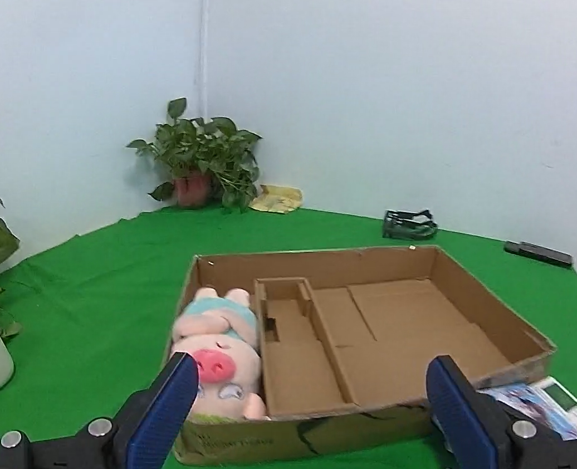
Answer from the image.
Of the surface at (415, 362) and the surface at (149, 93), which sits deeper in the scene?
The surface at (149, 93).
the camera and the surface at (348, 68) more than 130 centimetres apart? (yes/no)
No.
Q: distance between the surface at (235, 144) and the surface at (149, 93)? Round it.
41 centimetres.
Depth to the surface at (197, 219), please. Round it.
114 centimetres.
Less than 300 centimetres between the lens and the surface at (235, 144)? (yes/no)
Yes.
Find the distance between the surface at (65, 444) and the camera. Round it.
6 centimetres.
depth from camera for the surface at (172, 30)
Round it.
119 centimetres.
